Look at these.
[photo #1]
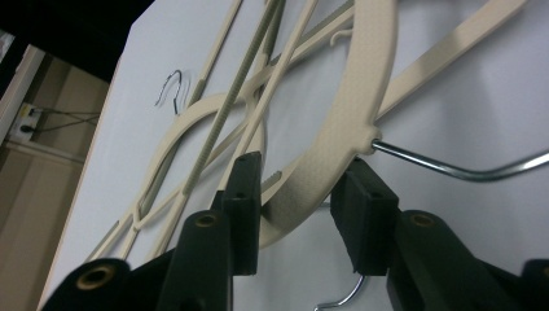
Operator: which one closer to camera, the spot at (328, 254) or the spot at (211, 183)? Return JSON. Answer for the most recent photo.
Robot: {"value": "spot at (328, 254)"}
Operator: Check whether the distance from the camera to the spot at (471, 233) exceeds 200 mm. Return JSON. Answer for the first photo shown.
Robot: {"value": false}
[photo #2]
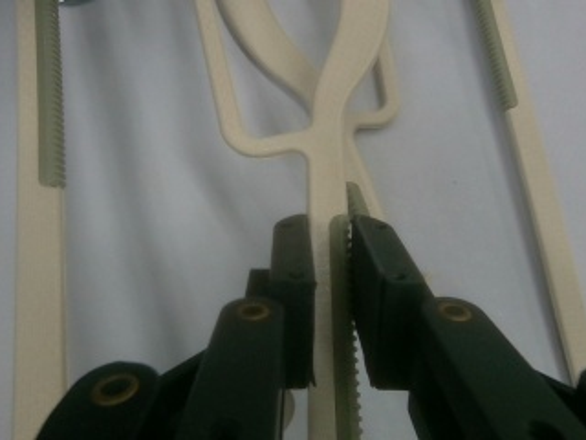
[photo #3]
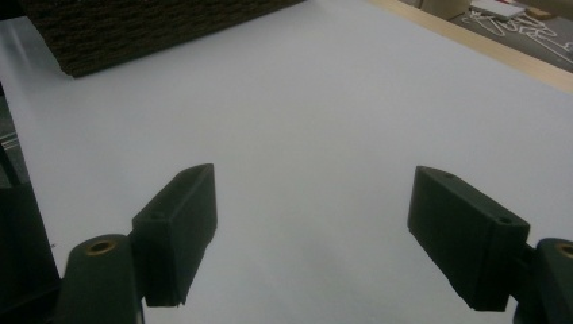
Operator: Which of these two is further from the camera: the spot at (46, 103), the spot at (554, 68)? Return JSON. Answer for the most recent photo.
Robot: {"value": "spot at (554, 68)"}
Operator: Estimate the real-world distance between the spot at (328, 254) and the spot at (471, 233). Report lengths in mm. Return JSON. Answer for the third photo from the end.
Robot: {"value_mm": 61}
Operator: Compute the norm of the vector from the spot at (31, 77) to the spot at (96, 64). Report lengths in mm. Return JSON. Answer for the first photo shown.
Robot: {"value_mm": 382}
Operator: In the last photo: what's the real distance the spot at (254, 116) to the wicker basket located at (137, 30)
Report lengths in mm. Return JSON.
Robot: {"value_mm": 185}
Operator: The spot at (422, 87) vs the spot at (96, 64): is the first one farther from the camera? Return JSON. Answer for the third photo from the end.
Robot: {"value": false}
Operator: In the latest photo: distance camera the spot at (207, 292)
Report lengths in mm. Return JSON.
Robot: {"value_mm": 193}
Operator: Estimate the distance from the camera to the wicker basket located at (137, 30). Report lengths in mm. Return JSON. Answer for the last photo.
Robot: {"value_mm": 343}
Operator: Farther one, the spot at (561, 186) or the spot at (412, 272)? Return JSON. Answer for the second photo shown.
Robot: {"value": "spot at (561, 186)"}
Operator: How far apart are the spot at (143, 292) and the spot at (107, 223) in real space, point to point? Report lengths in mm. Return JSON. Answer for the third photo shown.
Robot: {"value_mm": 183}
